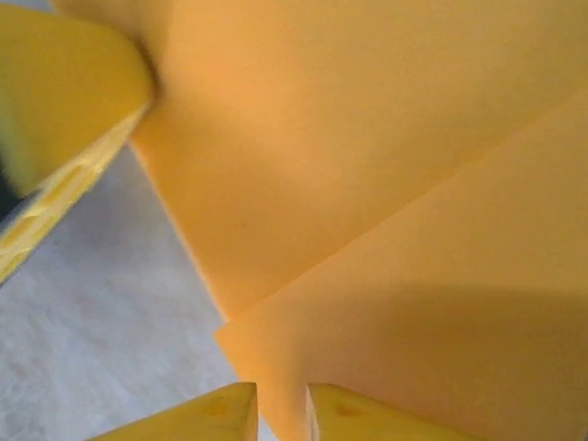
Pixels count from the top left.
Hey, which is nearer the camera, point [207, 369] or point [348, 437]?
That would be point [348, 437].

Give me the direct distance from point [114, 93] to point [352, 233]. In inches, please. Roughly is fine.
About 2 inches apart.

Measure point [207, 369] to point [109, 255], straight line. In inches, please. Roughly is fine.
Roughly 2 inches in a straight line.

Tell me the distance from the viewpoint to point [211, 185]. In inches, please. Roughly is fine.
The depth is 4 inches.

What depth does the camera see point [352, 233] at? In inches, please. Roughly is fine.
3 inches.

